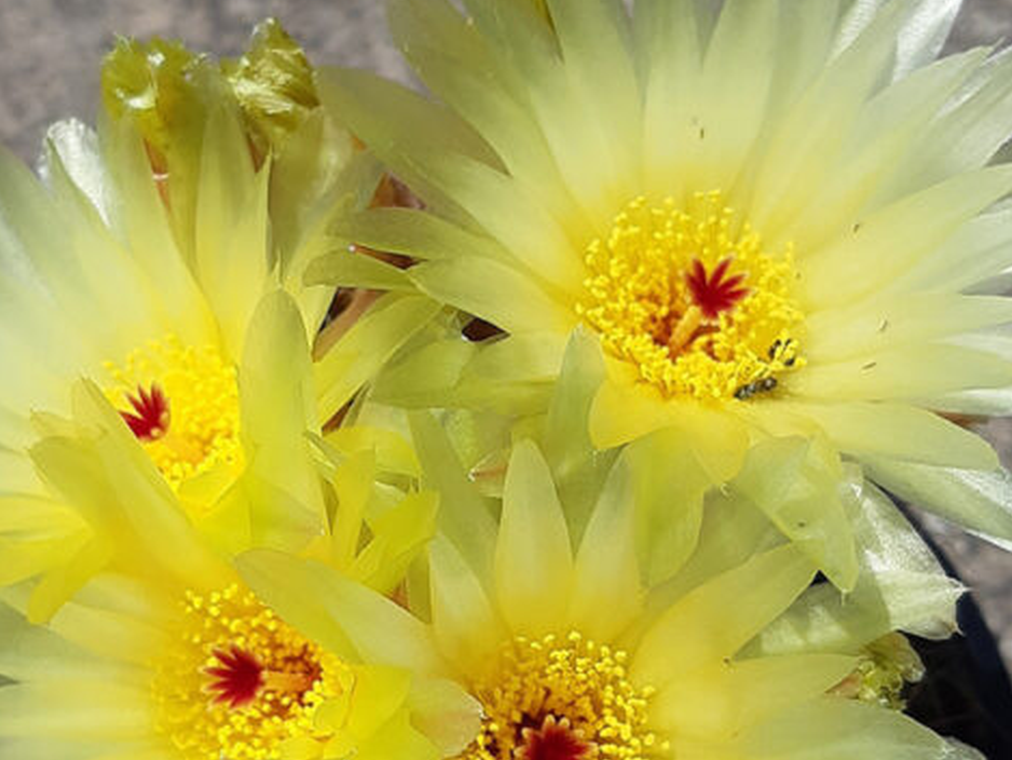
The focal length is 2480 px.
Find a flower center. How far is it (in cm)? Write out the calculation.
Position in the image: (693, 301)
Edges: (598, 238), (792, 370)
Size in pixels = sqrt((792 - 598)**2 + (370 - 238)**2) = 235 px
Physical size ~ 2.5 cm
Depth = focal length * physical size / size in pixels = 2480 * 2.5 / 235 = 26.4 cm
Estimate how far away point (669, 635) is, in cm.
24.5
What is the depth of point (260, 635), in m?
0.255
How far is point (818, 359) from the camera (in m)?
0.256
